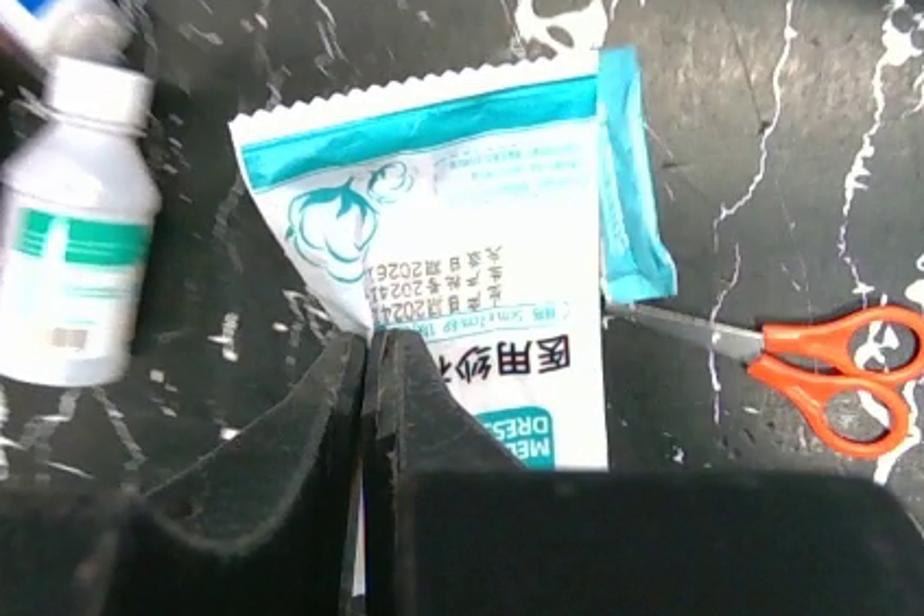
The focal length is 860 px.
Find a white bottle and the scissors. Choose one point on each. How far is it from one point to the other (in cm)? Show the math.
White bottle: at (77, 208), depth ≈ 25.5 cm
Scissors: at (824, 341), depth ≈ 24.8 cm
Offset across the image ≈ 22.3 cm
Depth offset = 25.5 - 24.8 = 0.7 cm
Total distance = sqrt(offset across the image^2 + depth offset^2) = sqrt(22.3^2 + 0.7^2) = 22.3 cm
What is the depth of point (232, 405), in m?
0.295
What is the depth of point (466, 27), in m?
0.265
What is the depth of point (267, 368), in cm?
29.1
